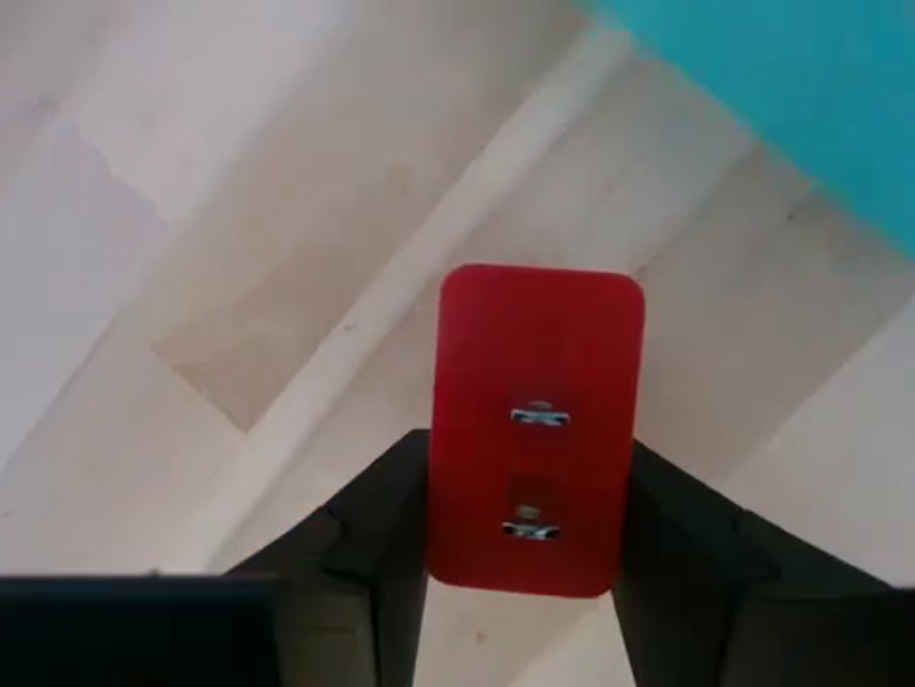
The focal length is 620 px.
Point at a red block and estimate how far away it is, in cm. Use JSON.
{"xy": [532, 428], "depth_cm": 8.4}
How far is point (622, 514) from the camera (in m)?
0.086
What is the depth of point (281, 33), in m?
0.146
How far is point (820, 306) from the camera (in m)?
0.135
